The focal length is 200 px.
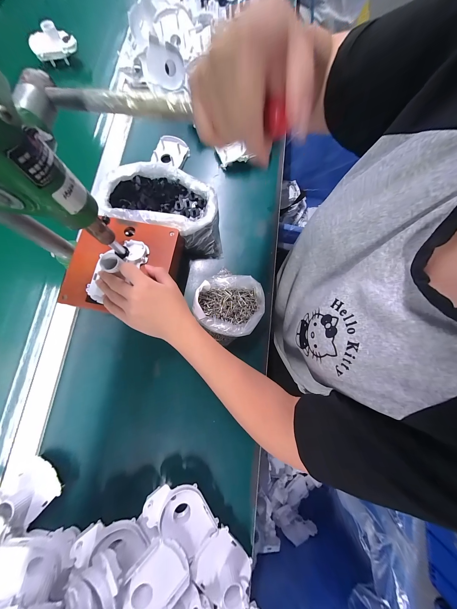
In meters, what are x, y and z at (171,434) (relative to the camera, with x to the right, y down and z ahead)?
(-0.093, 0.212, 0.321)

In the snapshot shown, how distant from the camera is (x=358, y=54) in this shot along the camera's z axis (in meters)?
0.217

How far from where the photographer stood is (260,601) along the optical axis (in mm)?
413

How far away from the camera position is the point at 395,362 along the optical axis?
173 millimetres

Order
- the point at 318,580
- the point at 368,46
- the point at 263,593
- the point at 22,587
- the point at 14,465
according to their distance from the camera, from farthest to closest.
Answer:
the point at 318,580, the point at 263,593, the point at 14,465, the point at 22,587, the point at 368,46

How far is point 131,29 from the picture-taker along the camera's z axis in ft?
1.453

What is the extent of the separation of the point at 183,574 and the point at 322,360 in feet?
1.044

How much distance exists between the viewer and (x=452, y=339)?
15.0cm

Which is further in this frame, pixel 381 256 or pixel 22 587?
pixel 22 587

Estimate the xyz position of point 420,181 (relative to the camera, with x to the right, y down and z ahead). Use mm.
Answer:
(173, -111, 178)

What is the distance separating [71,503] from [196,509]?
0.187 metres

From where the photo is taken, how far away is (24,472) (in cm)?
29.2

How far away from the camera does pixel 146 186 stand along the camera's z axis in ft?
1.288

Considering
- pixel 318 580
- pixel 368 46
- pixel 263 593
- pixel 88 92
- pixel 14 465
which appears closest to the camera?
pixel 88 92

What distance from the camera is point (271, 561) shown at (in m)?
0.490

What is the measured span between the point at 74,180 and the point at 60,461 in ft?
1.272

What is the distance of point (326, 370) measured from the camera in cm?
23.7

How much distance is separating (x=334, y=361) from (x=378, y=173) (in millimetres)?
206

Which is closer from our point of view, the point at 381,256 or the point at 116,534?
the point at 381,256

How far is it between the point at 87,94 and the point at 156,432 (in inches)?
16.43

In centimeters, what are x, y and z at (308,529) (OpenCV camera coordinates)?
(24.2, 67.9, 59.4)

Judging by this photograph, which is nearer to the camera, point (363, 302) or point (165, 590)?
point (363, 302)

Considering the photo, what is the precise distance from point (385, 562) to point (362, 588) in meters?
0.087
